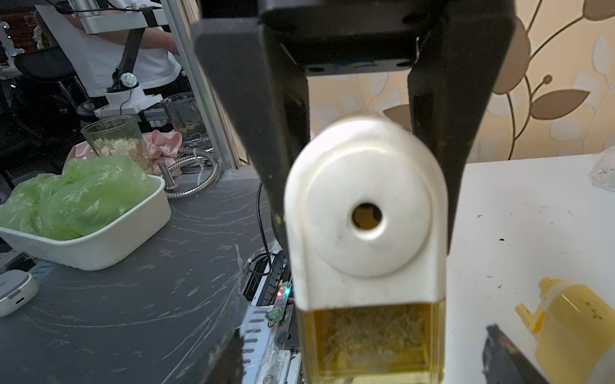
please estimate depth for the spot at (520, 292)
Use cm.
32.2
please estimate depth for the spot at (151, 344)
Use cm.
39.8
please estimate depth for the spot at (582, 268)
Use cm.
32.2
please estimate depth for the spot at (304, 299)
Use cm.
10.7
please estimate depth for the spot at (559, 244)
Use cm.
35.7
please estimate depth for the spot at (519, 320)
Use cm.
29.9
